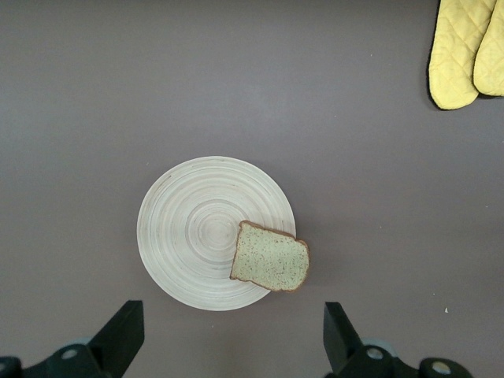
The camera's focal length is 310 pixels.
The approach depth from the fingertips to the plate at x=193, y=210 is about 42.7 centimeters.
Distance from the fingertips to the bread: 40.3 centimeters.
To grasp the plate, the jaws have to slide left.
